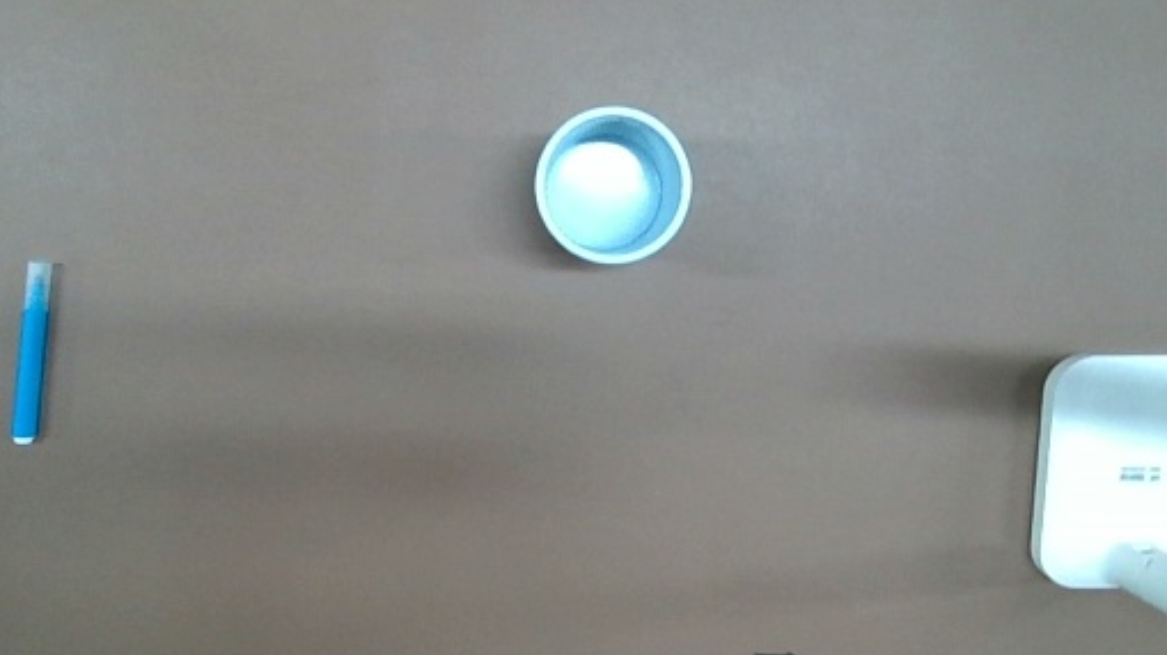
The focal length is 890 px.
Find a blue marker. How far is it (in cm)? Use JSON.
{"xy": [33, 351], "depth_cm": 62.0}
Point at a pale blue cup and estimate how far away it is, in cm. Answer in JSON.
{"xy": [617, 186], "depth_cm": 58.9}
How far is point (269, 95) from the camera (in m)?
0.599
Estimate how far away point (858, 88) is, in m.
0.593
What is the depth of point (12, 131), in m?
0.606
